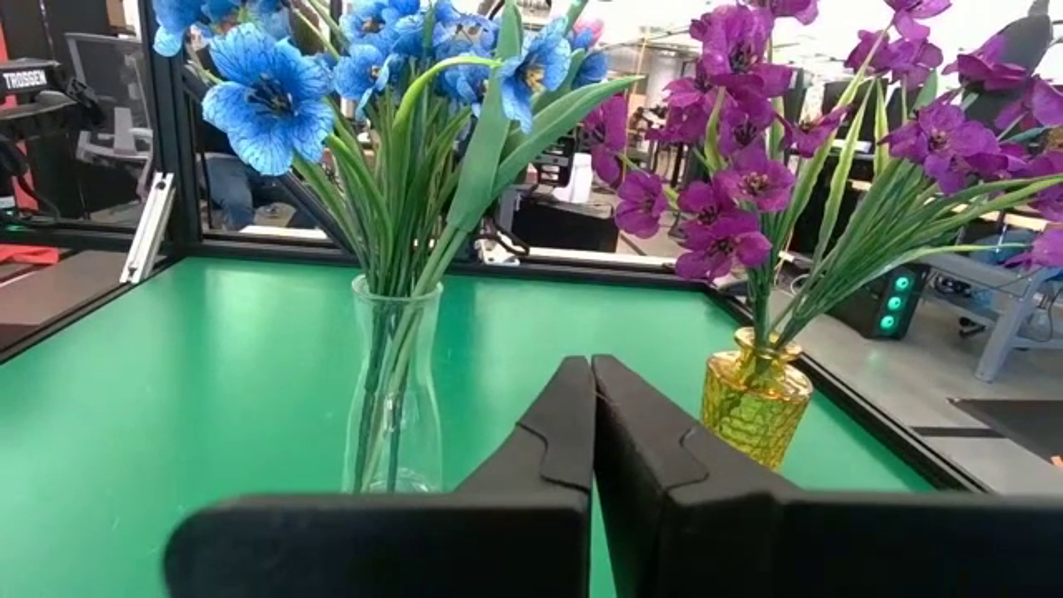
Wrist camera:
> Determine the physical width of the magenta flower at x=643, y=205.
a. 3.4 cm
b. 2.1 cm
b.
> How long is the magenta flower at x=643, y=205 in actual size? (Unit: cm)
2.9 cm.
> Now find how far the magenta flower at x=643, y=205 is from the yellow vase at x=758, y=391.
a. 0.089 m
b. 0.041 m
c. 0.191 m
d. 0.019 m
c.
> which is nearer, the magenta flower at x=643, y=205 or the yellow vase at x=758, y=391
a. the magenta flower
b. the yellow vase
a.
